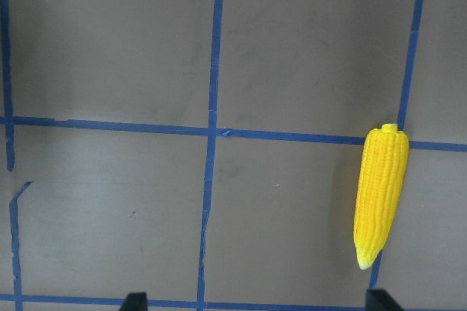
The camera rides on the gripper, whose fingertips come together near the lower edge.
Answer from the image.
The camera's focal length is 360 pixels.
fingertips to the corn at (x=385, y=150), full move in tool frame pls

16.8 cm right; 5.4 cm up; 26.0 cm forward

